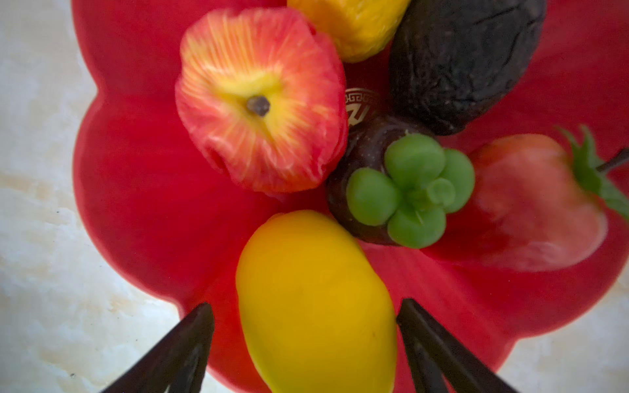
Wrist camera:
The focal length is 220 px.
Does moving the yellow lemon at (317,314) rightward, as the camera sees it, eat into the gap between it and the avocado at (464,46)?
Yes
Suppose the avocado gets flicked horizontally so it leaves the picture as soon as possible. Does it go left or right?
Right
